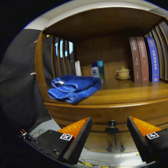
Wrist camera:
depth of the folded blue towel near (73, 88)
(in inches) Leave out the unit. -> 9.9
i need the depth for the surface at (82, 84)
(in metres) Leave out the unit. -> 0.261
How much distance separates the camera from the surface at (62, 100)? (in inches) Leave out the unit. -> 10.0
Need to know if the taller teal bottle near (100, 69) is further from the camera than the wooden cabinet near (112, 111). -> yes
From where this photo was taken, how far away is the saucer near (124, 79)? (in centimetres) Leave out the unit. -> 37.9
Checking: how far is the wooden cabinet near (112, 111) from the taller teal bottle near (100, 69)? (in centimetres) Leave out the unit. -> 32.4
